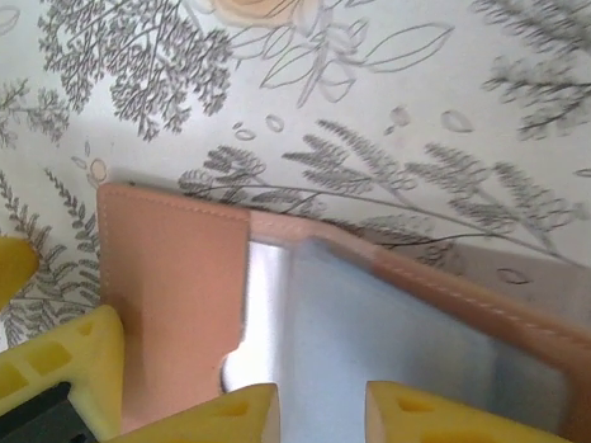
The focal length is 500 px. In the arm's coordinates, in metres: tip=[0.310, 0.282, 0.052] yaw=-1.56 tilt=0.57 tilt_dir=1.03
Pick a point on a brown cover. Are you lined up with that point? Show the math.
Brown cover: pixel (174, 262)
Going straight down, the gripper lands at: (385, 343)
Gap right in the picture ~ -0.070 m
Gap up in the picture ~ 0.013 m
Picture right, in the arm's axes = (cos(yaw), sin(yaw)) = (cos(-1.56), sin(-1.56)) = (0.011, -1.000)
Picture up, in the arm's axes = (-sin(yaw), cos(yaw)) = (1.000, 0.011)
Move = gap right * picture right + gap up * picture up = -0.070 * (0.011, -1.000) + 0.013 * (1.000, 0.011) = (0.012, 0.070) m
Goal = tip + move = (0.310, 0.282) + (0.012, 0.070) = (0.322, 0.352) m
Length of the move = sqrt(0.012**2 + 0.070**2) = 0.071 m
Lined up (within 0.02 m)? 0.071 >= 0.02, so no
